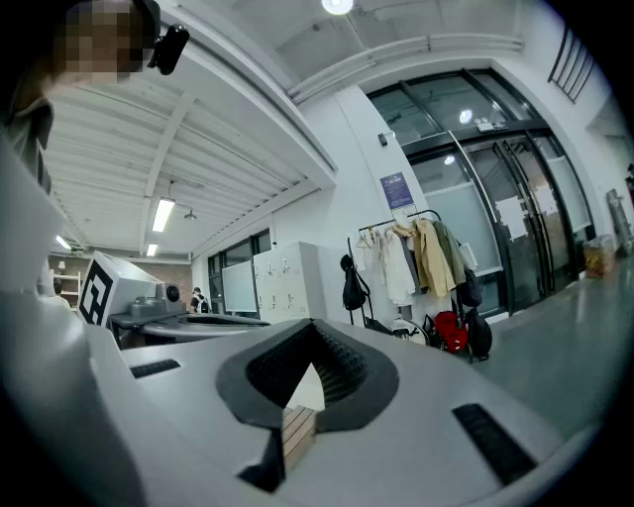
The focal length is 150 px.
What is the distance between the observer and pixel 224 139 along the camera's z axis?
122.1 centimetres

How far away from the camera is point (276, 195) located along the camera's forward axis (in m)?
2.568

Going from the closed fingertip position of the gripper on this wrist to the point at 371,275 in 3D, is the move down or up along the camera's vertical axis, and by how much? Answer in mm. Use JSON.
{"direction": "down", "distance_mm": 294}

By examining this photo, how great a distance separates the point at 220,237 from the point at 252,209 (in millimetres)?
1391

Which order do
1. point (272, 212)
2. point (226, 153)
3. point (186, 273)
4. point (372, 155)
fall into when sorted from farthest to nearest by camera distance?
point (186, 273) > point (272, 212) > point (372, 155) > point (226, 153)

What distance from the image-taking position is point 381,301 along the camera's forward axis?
165.7 cm

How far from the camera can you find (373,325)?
139.7 cm

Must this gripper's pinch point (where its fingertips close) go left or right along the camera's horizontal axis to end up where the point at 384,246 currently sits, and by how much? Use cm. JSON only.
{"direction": "right", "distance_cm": 79.9}

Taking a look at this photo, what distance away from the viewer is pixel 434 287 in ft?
3.529

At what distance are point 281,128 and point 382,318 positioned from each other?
228.4cm

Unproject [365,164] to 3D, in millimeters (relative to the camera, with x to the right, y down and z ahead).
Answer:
(725, -1162, 1891)

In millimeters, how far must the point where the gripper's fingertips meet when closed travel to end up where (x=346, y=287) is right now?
1607

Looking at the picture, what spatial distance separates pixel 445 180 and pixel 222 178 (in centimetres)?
317.2

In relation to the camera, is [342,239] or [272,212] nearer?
[342,239]

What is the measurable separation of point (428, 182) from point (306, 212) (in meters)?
1.918

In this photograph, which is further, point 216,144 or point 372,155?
point 372,155

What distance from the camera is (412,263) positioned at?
4.010ft

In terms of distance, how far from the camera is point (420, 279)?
1.285 meters

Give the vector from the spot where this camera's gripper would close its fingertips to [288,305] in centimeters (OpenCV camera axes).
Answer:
(-30.5, 68.2, 170.9)

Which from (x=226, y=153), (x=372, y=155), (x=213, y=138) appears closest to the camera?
(x=213, y=138)

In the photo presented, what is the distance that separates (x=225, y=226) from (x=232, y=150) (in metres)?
2.307

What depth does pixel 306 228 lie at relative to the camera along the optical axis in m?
2.312

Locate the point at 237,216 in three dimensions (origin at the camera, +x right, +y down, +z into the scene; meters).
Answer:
(-1.618, -0.663, 2.961)

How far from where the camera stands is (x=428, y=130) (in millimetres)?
1756

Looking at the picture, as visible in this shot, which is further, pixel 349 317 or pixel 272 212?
pixel 272 212

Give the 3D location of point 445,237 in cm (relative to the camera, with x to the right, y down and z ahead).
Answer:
(115.2, -9.1, 106.1)

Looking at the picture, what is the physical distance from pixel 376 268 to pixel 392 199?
878 millimetres
